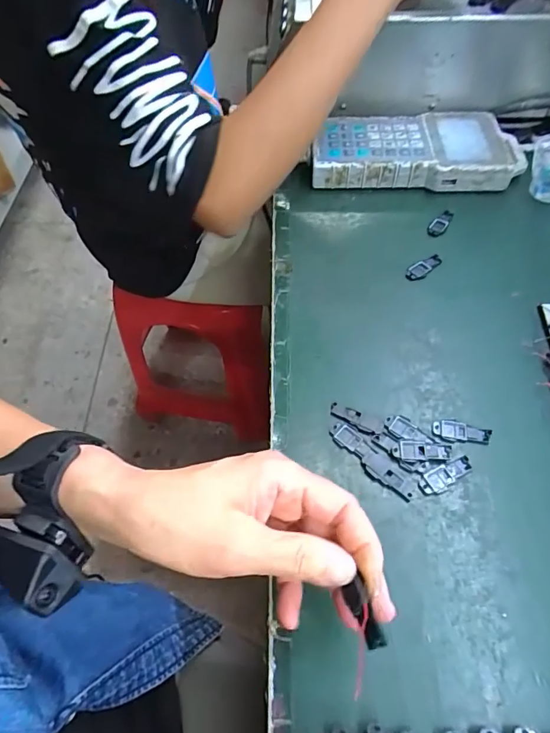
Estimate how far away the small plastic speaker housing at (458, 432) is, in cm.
33.3
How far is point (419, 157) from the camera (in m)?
0.492
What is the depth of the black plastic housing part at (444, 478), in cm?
31.7
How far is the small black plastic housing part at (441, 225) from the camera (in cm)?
46.5
